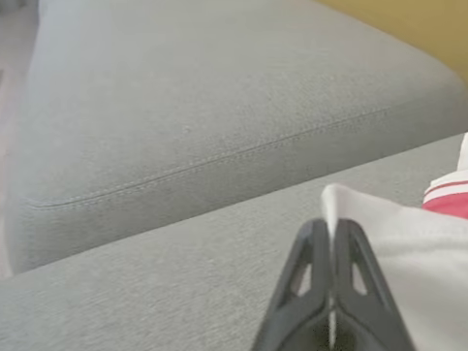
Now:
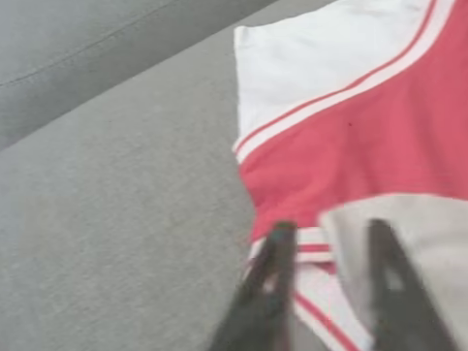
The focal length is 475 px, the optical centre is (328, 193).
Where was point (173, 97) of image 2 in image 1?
[172, 271]
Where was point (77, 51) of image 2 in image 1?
[116, 190]
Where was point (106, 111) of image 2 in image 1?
[104, 270]
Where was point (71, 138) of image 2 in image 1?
[59, 292]
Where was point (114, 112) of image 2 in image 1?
[111, 273]
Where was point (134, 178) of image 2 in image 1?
out of view
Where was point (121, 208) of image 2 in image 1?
out of view
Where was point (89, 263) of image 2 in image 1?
out of view
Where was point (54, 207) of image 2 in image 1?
out of view
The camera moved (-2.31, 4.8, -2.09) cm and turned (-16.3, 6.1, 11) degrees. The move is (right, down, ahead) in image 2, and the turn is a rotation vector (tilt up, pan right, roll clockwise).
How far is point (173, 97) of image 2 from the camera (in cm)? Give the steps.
Same point in image 1: (172, 271)
Lens distortion: small
Without the rotation = (172, 271) rotated by (16.3, -6.1, -11) degrees = (122, 170)
Shift in y = 170 − 97 = 73 px
Pixels from centre = 170 − 193 = -23 px
Depth = (focal length × move down − pixels from centre × move ahead) ÷ shift = (475 × 4.8 − (-23) × (-2.09)) ÷ 73 = (2280 − 48.07) ÷ 73 = 2231.93 ÷ 73 = 30.6 cm
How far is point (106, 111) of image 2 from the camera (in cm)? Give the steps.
Same point in image 1: (104, 270)
Lens distortion: small
Without the rotation = (104, 270) rotated by (16.3, -6.1, -11) degrees = (51, 183)
Shift in y = 183 − 111 = 72 px
Pixels from centre = 183 − 193 = -10 px
Depth = (focal length × move down − pixels from centre × move ahead) ÷ shift = (475 × 4.8 − (-10) × (-2.09)) ÷ 72 = (2280 − 20.9) ÷ 72 = 2259.1 ÷ 72 = 31.4 cm
